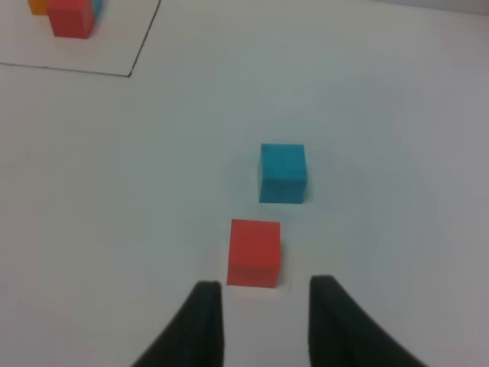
Find the true width of the red cube at pixel (254, 267). Don't use digits. -> Four centimetres
I'm about to grab the cyan-blue cube at pixel (284, 168). How wide is it? Don't use digits. -> Four centimetres
What depth does the camera see the cyan-blue cube at pixel (284, 168) at? Don't use digits. -> Forty-one centimetres
what is distance between the red cube at pixel (254, 267) and the cyan-blue cube at pixel (284, 168)
Don't use digits. -> Ten centimetres
